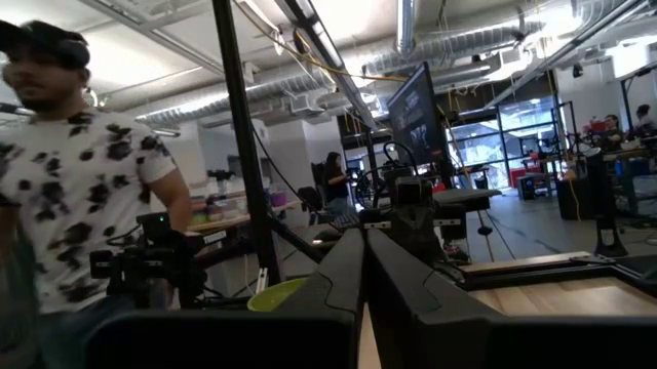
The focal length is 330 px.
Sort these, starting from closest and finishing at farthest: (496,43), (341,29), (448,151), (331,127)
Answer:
(448,151) < (341,29) < (496,43) < (331,127)

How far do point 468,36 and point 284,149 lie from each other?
10.750ft

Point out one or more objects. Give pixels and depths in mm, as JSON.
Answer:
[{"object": "patterned shirt", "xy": [76, 185], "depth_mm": 956}]

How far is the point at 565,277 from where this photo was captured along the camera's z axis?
0.693 metres

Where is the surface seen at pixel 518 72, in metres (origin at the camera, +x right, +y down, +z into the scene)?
(3.172, -1.931, 5.583)

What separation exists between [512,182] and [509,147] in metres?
0.611

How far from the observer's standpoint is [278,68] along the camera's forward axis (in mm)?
4778

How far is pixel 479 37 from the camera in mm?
4563

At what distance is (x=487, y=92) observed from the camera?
5.741 meters

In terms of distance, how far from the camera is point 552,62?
5.432m

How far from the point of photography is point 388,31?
14.730 feet

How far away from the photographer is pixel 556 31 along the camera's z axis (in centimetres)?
449.4

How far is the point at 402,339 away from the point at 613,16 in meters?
5.886

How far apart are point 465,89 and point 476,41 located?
1267mm

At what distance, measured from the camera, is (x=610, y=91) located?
532.1 cm

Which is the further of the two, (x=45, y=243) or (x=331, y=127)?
(x=331, y=127)

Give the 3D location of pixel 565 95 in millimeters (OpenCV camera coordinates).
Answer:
(3901, -1515, 5503)

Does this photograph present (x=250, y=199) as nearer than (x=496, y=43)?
Yes
